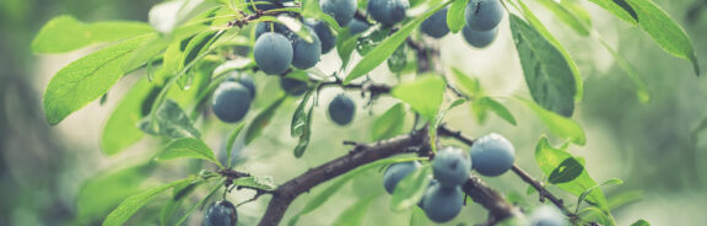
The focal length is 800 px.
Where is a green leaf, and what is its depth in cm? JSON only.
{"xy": [84, 33], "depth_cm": 23.2}
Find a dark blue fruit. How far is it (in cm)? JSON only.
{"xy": [442, 203], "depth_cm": 21.0}
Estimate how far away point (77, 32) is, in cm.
23.0
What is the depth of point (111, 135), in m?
0.294
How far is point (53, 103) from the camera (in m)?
0.238
